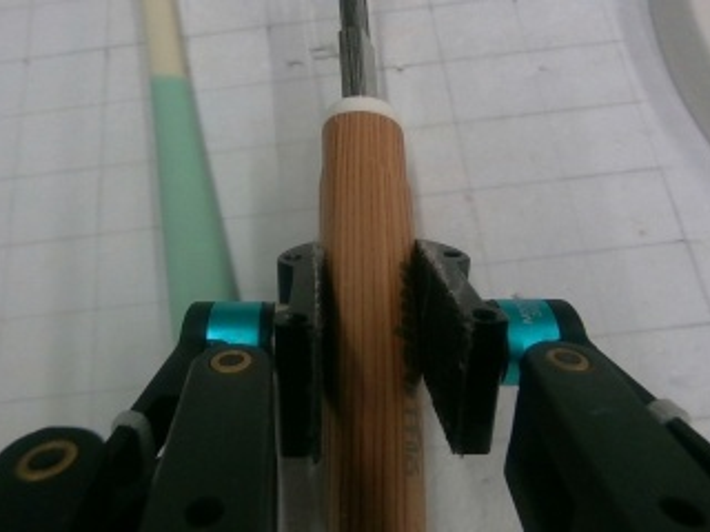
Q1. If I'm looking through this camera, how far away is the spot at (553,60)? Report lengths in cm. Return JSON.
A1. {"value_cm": 13.4}

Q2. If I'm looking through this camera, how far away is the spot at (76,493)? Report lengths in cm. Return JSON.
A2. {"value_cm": 4.7}

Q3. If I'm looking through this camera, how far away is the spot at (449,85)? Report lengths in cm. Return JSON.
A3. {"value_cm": 13.2}

